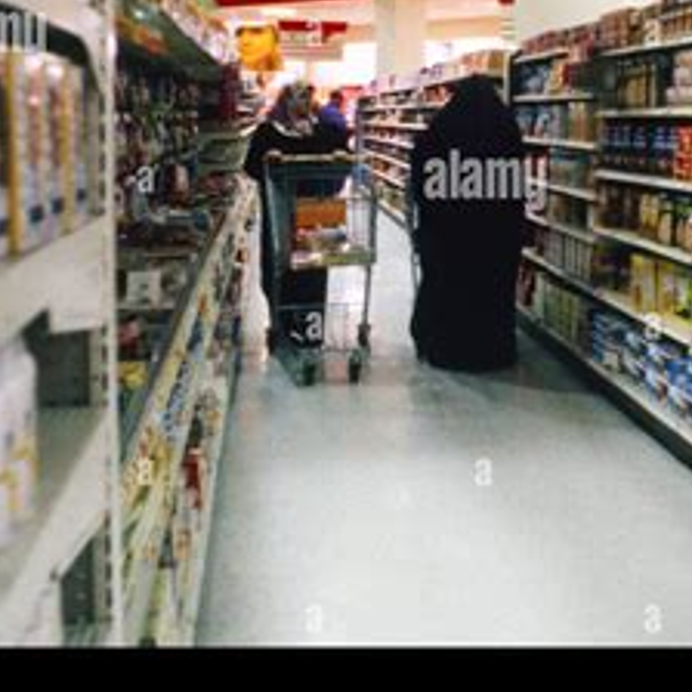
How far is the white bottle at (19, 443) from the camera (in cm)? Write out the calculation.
Edge pixels: (18, 338), (24, 521)
True span ≈ 24.3 cm
Span in pixels = √((24 − 18)² + (521 − 338)²) = 183 px
Focal length ≈ 1080 px
Depth = focal length × true span ÷ span in pixels = 1080 × 24.3 ÷ 183 = 143.4 cm
